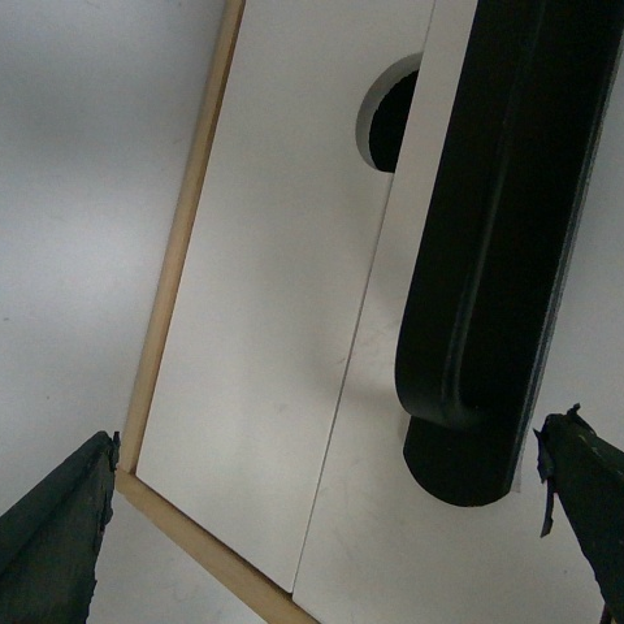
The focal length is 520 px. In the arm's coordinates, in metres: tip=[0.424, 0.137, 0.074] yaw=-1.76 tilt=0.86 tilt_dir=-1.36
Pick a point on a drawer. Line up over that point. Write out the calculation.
Drawer: pixel (381, 520)
Spot straight below the gripper: (4, 312)
Offset right in the image: about 0.035 m
Offset up in the image: about -0.036 m
Image right, in the arm's axes = (cos(yaw), sin(yaw)) = (cos(-1.76), sin(-1.76)) = (-0.188, -0.982)
Image up, in the arm's axes = (-sin(yaw), cos(yaw)) = (0.982, -0.188)
Move = offset right * image right + offset up * image up = 0.035 * (-0.188, -0.982) + (-0.036) * (0.982, -0.188) = (-0.042, -0.028) m
Target = tip + move = (0.424, 0.137) + (-0.042, -0.028) = (0.382, 0.109) m
Distance to move = sqrt((-0.042)^2 + (-0.028)^2) = 0.050 m
Lined up already (within 0.02 m)? 0.050 >= 0.02, so no
